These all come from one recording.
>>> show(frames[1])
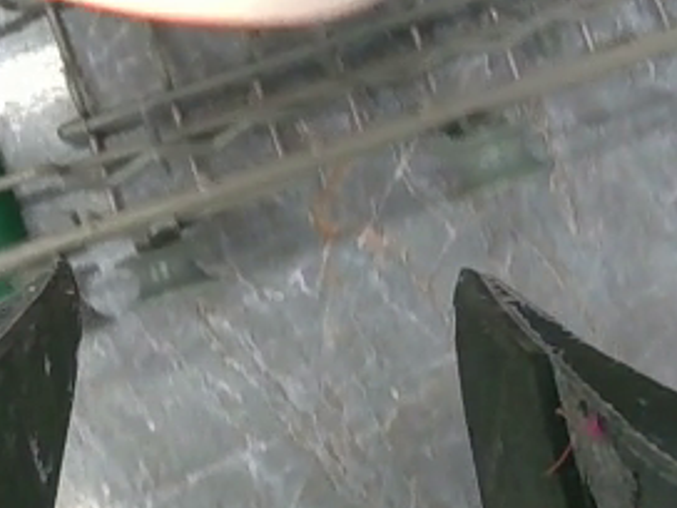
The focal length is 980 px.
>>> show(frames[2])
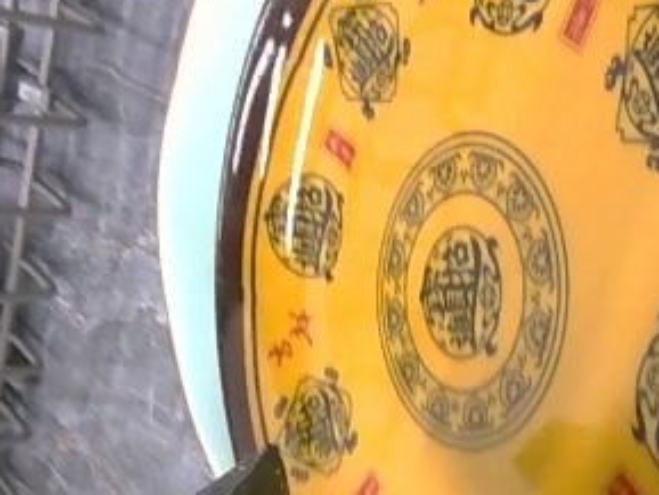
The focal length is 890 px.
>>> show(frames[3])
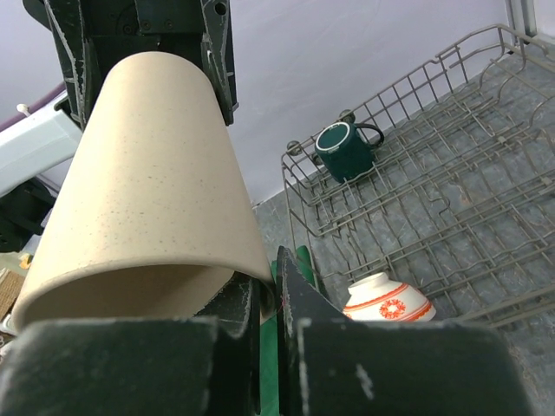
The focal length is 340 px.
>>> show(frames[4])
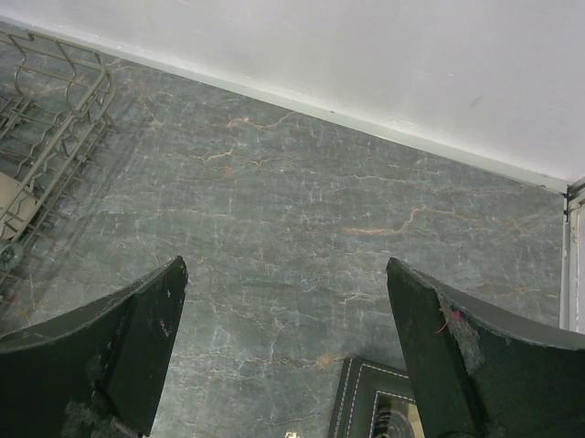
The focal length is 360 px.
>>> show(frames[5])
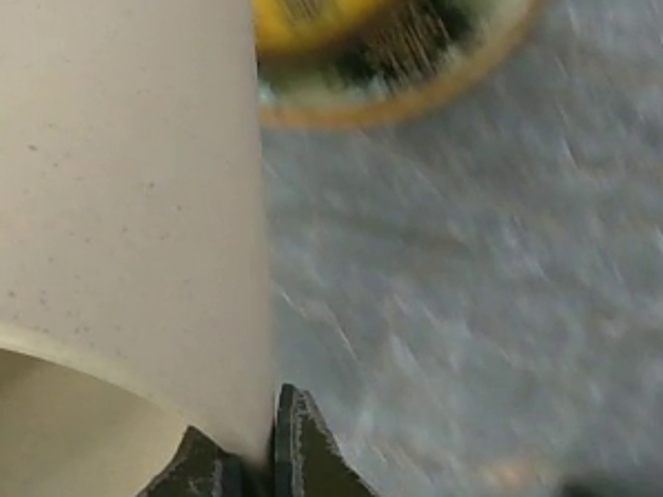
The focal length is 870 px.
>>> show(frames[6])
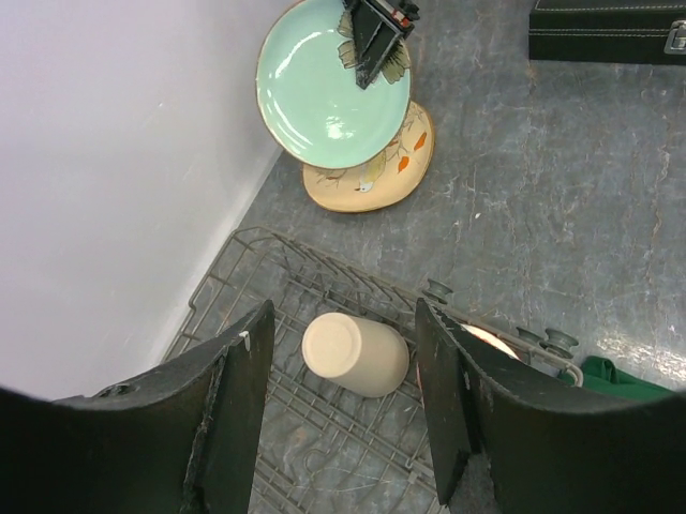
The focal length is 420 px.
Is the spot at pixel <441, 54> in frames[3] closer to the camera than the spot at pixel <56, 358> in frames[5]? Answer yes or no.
no

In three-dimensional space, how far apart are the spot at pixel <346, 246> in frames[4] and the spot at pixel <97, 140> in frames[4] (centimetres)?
39.1 cm

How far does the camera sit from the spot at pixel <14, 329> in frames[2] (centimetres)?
34.6 cm

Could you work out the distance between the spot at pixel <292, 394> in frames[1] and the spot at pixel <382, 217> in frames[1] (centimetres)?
6.7 cm

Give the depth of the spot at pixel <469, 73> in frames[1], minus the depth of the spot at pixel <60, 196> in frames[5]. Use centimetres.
23.2 cm

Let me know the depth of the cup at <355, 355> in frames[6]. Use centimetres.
37.7 cm

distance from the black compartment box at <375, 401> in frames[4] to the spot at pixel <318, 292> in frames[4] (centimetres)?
14.7 cm

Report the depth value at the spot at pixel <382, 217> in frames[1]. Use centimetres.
33.8 cm

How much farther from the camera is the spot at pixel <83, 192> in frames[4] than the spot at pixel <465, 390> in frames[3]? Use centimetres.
45.6 cm

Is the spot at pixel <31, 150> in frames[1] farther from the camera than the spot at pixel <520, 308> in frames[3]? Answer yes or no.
no

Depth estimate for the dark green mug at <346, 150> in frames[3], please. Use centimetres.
59.9 cm

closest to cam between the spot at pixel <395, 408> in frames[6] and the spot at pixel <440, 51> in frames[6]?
the spot at pixel <395, 408> in frames[6]

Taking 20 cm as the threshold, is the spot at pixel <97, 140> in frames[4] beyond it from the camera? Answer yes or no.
yes

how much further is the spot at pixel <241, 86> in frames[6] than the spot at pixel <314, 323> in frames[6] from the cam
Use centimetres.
23.8 cm

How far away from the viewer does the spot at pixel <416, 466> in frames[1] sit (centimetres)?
34.0 cm

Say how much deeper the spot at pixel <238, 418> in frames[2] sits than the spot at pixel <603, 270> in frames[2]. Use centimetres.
7.3 cm

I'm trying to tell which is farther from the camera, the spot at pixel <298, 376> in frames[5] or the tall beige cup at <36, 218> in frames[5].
the spot at pixel <298, 376> in frames[5]

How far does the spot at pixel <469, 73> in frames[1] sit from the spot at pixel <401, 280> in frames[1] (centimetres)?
7.6 cm

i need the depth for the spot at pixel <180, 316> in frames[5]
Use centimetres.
11.0 cm

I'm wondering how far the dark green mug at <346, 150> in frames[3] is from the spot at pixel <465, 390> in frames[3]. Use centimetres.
59.1 cm

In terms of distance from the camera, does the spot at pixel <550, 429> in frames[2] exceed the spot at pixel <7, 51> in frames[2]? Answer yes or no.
no

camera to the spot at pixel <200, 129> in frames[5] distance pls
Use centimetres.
14.0 cm

